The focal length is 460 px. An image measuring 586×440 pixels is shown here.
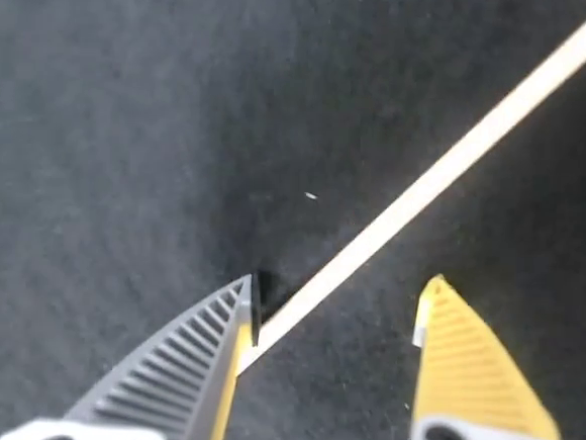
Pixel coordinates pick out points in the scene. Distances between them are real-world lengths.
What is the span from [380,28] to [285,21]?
20 mm

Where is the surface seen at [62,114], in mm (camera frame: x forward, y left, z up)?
(104, 53, 24)

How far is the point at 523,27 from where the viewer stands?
0.095 metres

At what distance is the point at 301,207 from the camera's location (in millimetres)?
109

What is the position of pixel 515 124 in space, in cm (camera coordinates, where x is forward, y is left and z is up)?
(10.3, -4.9, 2.1)

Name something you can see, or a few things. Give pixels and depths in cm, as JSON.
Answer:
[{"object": "loose chopstick", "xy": [453, 155], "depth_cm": 10.5}, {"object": "table", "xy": [118, 103], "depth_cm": 10.2}]

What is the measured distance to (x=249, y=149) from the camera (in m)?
0.105

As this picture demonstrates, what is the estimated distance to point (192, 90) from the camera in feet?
0.331

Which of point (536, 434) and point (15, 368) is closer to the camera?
point (536, 434)

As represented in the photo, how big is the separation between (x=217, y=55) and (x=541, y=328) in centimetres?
10.2

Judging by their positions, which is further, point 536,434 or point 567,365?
point 567,365

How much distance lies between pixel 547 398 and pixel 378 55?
102mm

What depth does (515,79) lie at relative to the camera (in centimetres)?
9.8

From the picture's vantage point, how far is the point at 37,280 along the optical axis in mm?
119

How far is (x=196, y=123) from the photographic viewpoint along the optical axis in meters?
0.103

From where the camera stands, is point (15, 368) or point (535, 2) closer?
point (535, 2)

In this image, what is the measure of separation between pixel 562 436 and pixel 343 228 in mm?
90

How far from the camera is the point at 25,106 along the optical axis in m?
0.103
